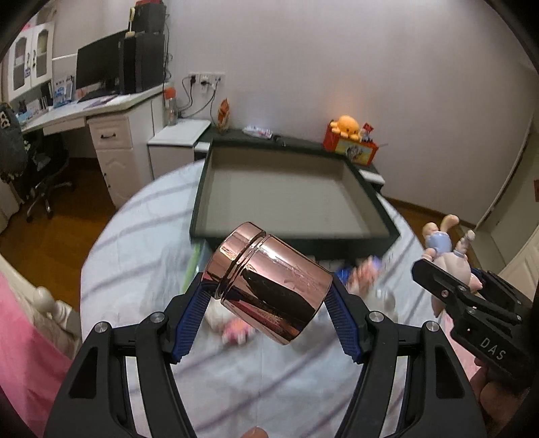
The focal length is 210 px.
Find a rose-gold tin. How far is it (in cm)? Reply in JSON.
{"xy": [261, 279], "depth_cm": 8.9}
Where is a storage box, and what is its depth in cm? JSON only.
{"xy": [309, 198], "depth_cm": 36.5}
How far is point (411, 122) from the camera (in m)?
1.179
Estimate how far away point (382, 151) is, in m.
1.386
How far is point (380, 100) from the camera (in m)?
1.111
